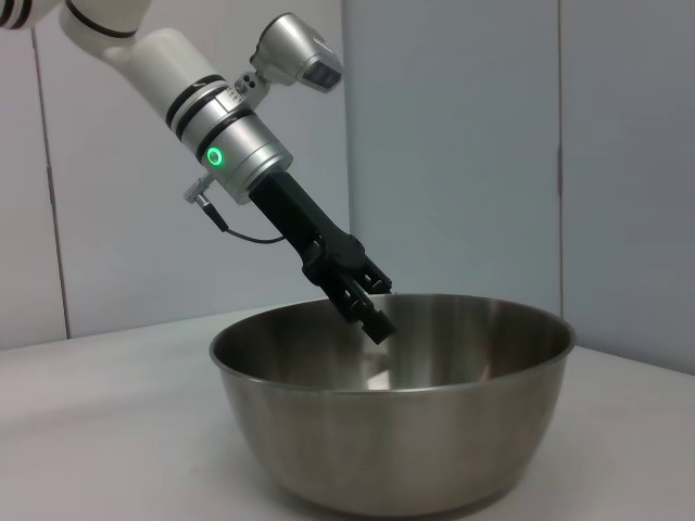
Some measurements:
- depth of the spot at pixel <353, 358>
Report lengths in cm. Just the number.
= 47.9
- The spot at pixel <393, 61> is how far from the camera (cm)? Just the number.
= 83.5
- how far away is the spot at pixel <421, 359> from the camera in this shot
Report lengths in cm. Just the number.
= 46.9
- does the bowl seen at <397, 417> exceed 61 cm in distance from the camera
True or false?
= False.
- Depth reading at the spot at pixel <282, 458> (cm)? Just the number.
= 32.7
- Tell me if the spot at pixel <418, 242> is beyond 40 cm from the camera. True or false?
= True.
